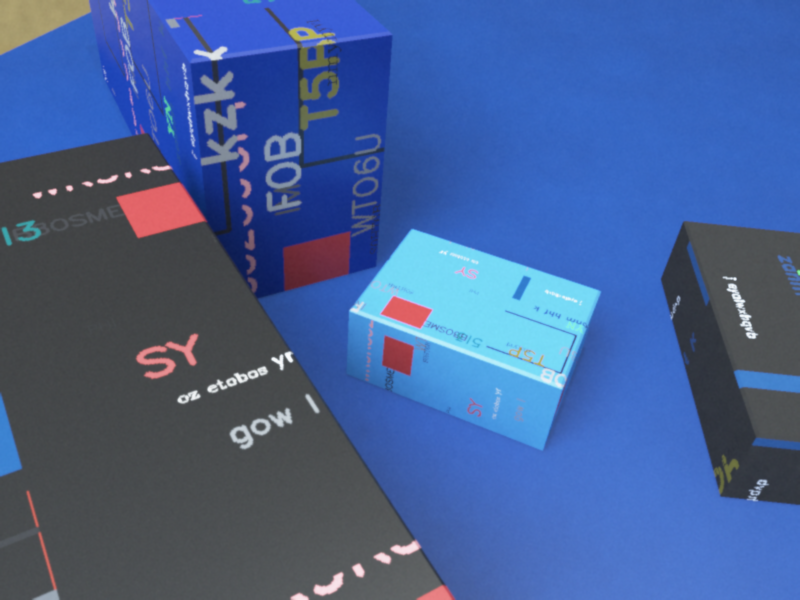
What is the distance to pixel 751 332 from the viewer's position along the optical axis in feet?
0.764

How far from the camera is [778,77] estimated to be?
1.436 feet

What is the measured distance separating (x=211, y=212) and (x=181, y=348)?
0.262 ft

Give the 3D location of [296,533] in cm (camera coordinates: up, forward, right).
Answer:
(-4.1, 13.6, -1.8)

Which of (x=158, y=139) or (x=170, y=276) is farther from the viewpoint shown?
(x=158, y=139)

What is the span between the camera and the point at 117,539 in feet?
0.437

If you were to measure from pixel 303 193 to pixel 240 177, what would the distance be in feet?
0.075

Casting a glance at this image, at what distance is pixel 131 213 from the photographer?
0.201 m

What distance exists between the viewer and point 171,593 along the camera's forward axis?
12.7 cm

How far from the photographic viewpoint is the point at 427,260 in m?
0.247

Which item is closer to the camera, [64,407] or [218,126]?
[64,407]

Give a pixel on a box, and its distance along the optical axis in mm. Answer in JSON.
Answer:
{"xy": [471, 335], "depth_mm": 223}

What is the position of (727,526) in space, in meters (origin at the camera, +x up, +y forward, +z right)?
(-0.062, 0.215, 0.090)

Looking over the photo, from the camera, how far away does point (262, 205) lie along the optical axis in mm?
244

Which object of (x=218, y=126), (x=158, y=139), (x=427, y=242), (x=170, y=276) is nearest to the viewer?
(x=170, y=276)

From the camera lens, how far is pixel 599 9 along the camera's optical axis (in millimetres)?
494

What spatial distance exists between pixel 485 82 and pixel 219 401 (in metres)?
0.294
